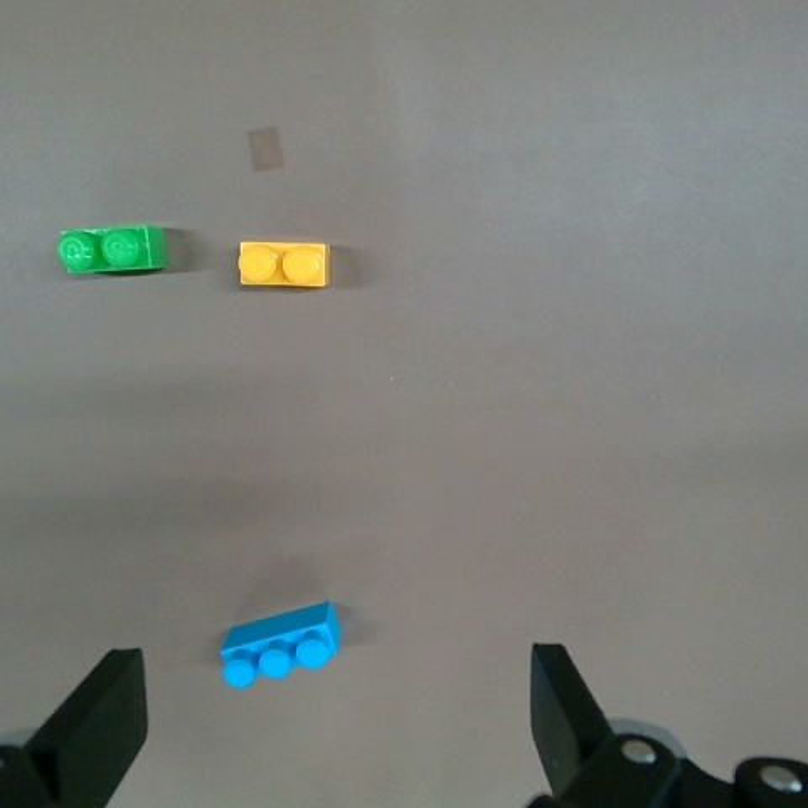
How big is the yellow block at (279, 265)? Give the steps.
Physical span ≈ 6.3 cm
Edges: (239, 265), (327, 265)
Span in the image = 327 − 239 = 88 px
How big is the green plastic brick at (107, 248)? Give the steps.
Physical span ≈ 7.3 cm
Edges: (57, 251), (163, 246)
Span in the image = √((163 − 57)² + (251 − 246)²) = 106 px
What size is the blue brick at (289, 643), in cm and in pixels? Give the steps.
Physical span ≈ 10.1 cm
Edges: (222, 661), (339, 630)
Span in the image = √((339 − 222)² + (661 − 630)²) = 121 px
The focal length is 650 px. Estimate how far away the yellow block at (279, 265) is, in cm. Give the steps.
Depth = focal length × physical span ÷ span in the image = 650 × 6.3 ÷ 88 = 46.5 cm
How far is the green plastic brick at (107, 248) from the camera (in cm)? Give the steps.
Depth = focal length × physical span ÷ span in the image = 650 × 7.3 ÷ 106 = 44.8 cm
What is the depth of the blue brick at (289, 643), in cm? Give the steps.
Depth = focal length × physical span ÷ span in the image = 650 × 10.1 ÷ 121 = 54.3 cm
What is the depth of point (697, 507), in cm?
55.9
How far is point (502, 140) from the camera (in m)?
0.493
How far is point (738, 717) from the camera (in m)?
0.607
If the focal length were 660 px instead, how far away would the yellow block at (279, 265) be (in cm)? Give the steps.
Depth = focal length × physical span ÷ span in the image = 660 × 6.3 ÷ 88 = 47.2 cm
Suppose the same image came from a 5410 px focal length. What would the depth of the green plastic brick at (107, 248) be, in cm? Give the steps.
Depth = focal length × physical span ÷ span in the image = 5410 × 7.3 ÷ 106 = 372.6 cm
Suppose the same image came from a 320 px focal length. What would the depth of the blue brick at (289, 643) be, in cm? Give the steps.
Depth = focal length × physical span ÷ span in the image = 320 × 10.1 ÷ 121 = 26.7 cm
